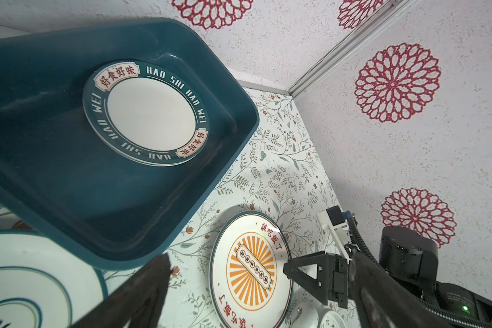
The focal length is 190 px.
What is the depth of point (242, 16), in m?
0.411
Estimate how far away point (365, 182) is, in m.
0.648
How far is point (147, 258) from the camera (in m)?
0.194
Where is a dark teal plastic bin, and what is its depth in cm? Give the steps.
Position in the image: (60, 162)
Opposite edges: (129, 21), (129, 269)
Span in pixels = 269 - 21 = 248 px
Real span ≈ 31.9 cm
Depth = focal length * real span / span in pixels = 190 * 31.9 / 248 = 24.4 cm
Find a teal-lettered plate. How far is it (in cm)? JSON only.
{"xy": [146, 115], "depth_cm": 31.5}
